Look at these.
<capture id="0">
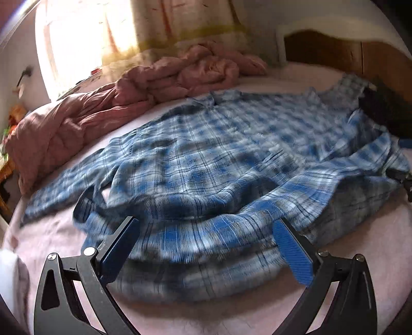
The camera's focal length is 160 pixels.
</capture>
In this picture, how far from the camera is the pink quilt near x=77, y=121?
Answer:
It's roughly 455 millimeters from the lens.
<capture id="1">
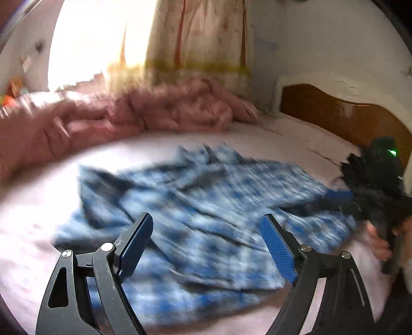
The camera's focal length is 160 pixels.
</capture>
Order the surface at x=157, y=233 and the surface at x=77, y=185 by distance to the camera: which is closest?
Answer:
I'd say the surface at x=157, y=233.
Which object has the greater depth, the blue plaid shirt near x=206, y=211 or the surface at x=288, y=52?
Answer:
The surface at x=288, y=52 is further.
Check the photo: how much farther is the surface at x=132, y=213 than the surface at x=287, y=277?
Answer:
Roughly 188 millimeters.
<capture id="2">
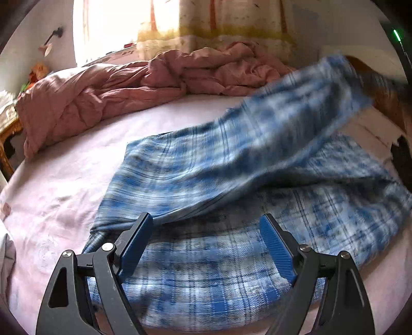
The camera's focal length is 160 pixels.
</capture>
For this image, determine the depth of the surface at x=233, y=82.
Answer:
565 millimeters from the camera.
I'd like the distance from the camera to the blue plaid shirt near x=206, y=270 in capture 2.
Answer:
124 millimeters.
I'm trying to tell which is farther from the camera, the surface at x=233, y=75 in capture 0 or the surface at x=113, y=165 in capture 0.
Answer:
The surface at x=233, y=75 in capture 0 is more distant.
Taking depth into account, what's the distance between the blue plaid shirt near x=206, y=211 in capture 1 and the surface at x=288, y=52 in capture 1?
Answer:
It comes to 1680 millimeters.
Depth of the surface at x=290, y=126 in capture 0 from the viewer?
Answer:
The depth is 312 millimeters.
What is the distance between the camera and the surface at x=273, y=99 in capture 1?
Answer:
Approximately 1360 millimeters.
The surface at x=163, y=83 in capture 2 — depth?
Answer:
It's 547 millimeters away.
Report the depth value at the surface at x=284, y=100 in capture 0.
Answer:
445 millimeters, roughly.
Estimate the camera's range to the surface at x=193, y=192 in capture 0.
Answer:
About 216 millimeters from the camera.
